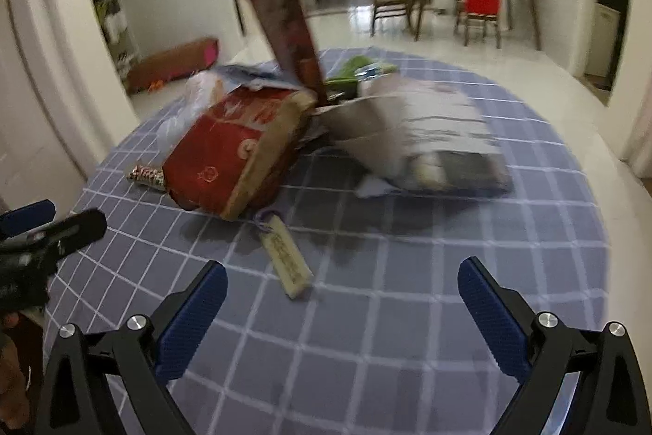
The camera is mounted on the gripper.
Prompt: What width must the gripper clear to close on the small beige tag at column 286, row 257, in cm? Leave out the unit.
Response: 1.8

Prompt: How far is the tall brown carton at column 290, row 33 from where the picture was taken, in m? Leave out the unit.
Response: 0.222

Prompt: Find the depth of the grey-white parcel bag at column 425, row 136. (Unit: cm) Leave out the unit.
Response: 17.6

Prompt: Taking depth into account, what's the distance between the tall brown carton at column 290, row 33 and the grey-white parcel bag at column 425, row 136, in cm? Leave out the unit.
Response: 14.8

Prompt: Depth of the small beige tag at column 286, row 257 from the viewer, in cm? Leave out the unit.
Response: 16.1

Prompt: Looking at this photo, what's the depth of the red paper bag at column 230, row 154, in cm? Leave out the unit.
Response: 18.4

